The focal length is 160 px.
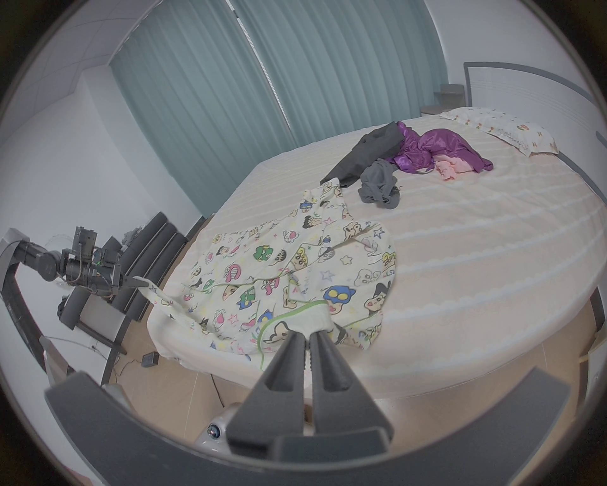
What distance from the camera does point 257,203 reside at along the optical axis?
69.3 cm

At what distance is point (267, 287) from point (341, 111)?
156.9 centimetres

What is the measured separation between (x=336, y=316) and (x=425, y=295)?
139 mm

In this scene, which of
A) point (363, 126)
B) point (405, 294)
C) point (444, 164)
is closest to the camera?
point (405, 294)

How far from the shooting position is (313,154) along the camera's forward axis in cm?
92.5

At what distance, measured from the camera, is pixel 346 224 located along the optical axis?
337 millimetres

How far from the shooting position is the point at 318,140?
1.392 m

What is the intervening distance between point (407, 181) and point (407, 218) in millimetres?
173

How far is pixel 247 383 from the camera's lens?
0.853 ft

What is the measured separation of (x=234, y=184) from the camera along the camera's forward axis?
1878 mm

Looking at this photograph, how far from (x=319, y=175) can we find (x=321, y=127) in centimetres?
102.0

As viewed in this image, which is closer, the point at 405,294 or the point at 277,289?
the point at 405,294

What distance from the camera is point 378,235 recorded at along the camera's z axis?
11.53 inches

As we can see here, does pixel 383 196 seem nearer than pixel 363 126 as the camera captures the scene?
Yes

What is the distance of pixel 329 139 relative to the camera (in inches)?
43.25

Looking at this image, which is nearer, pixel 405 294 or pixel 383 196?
pixel 405 294

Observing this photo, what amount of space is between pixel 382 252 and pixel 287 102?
5.145 ft

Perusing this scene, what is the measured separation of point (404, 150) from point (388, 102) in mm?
1176

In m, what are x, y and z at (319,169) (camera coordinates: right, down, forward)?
(0.075, -0.332, 0.698)

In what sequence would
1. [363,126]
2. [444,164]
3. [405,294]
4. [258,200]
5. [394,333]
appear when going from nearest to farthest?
[394,333] → [405,294] → [444,164] → [258,200] → [363,126]

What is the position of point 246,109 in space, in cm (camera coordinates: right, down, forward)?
(-53.6, -126.9, 122.7)

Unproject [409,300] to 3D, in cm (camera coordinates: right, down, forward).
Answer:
(15.9, 8.5, 21.1)

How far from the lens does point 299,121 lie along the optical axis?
1.281 meters
